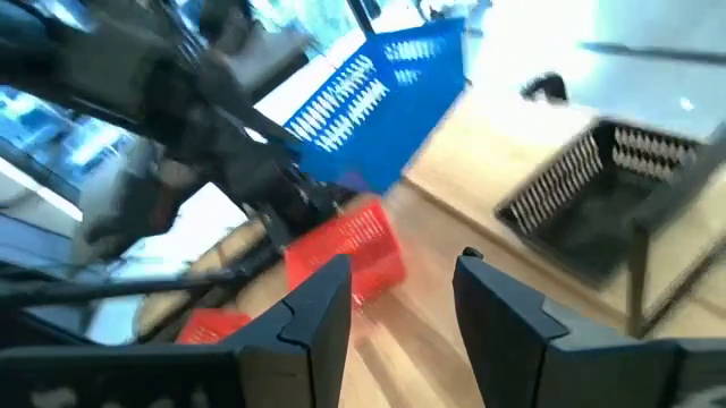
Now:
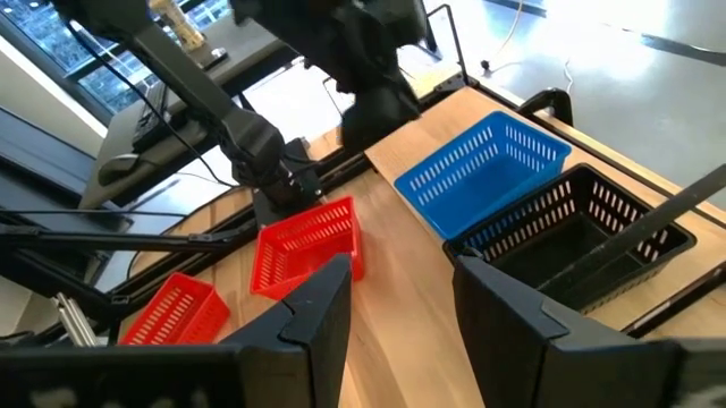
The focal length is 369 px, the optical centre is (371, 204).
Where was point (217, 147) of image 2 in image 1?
[209, 185]
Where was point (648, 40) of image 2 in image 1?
[586, 43]
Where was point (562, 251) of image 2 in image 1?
[600, 203]
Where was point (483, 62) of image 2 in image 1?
hidden
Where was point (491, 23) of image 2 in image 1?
hidden
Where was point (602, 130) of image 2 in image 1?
hidden
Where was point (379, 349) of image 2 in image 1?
[439, 339]
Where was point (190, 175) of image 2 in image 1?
[185, 220]
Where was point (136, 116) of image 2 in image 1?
[115, 174]
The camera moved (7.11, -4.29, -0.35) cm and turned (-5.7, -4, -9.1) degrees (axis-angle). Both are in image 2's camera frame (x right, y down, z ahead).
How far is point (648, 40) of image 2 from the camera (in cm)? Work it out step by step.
Match in image 1: (586, 43)
Lens distortion: small
Corrected for the turn = (586, 43) rotated by (5.7, 4, 9.1) degrees = (662, 31)
Shift in x = 662 − 648 = 14 px
Pixels from centre = 662 − 371 = 291 px
Depth = (focal length × move right − pixels from centre × move ahead) ÷ shift = (369 × 7.11 − 291 × (-0.35)) ÷ 14 = (2623.59 − (-101.85)) ÷ 14 = 2725.44 ÷ 14 = 194.7 cm
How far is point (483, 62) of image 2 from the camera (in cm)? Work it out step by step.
Match in image 1: hidden, so can't triangulate
Depth ≈ 238.9 cm
